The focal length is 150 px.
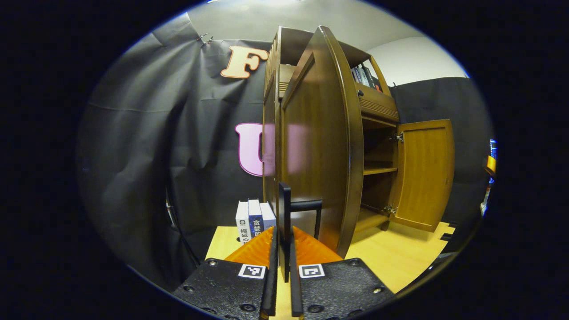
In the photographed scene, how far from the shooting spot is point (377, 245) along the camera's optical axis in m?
0.421

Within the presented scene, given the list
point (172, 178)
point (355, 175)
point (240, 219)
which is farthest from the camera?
point (172, 178)

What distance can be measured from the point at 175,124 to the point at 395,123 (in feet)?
3.070

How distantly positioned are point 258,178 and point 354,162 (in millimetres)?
637

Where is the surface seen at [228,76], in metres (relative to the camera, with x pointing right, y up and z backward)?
(-0.300, 0.532, -0.598)

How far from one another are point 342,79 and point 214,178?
26.81 inches

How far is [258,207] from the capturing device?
1.253ft

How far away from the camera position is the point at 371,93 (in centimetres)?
41.3

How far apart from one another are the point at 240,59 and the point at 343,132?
88.7 cm

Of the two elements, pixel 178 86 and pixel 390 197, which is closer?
pixel 178 86

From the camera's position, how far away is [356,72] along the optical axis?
21.56 inches

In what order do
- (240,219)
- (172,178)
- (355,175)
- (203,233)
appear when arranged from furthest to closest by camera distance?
1. (203,233)
2. (172,178)
3. (240,219)
4. (355,175)

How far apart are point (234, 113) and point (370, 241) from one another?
96.3cm

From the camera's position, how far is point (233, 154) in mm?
658

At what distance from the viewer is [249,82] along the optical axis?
0.648 meters

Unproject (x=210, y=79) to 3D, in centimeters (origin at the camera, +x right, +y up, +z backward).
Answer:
(-39.5, 50.7, -56.0)

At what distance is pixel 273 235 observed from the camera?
113 mm

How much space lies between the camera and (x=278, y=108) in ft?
1.089

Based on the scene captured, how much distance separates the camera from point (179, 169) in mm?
478

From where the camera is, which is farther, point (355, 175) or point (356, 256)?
point (356, 256)

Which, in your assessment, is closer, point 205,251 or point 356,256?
point 356,256

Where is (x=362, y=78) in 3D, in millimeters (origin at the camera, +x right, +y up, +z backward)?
(420, 506, -543)

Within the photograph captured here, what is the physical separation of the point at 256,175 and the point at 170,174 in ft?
1.348
